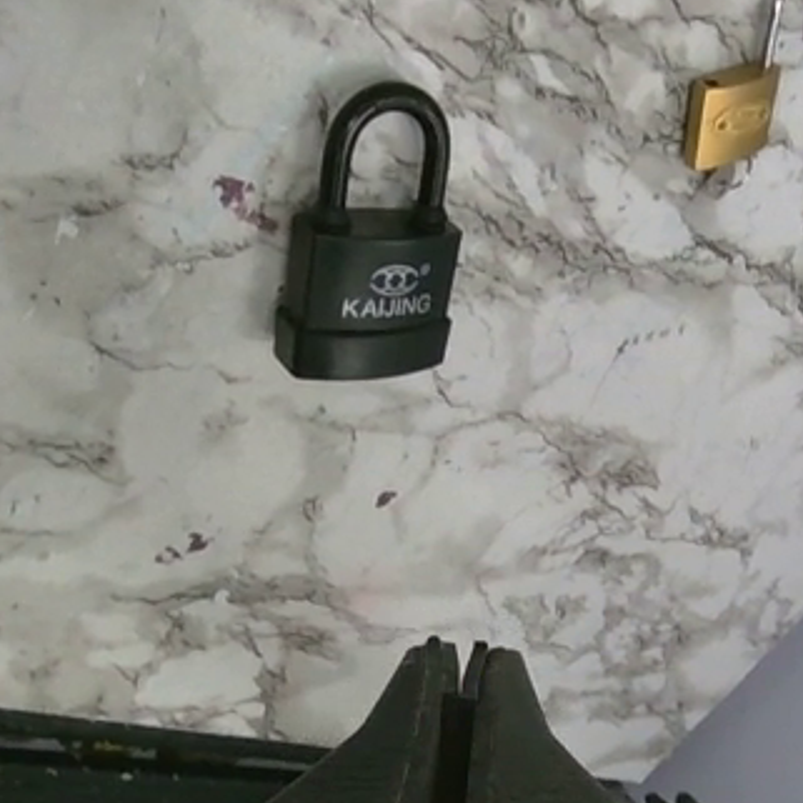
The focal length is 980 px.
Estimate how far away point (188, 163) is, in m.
0.272
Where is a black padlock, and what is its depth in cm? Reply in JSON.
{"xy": [363, 306], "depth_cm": 30.4}
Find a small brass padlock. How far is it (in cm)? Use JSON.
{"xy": [731, 103], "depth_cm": 35.4}
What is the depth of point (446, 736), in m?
0.105
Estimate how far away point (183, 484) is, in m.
0.344
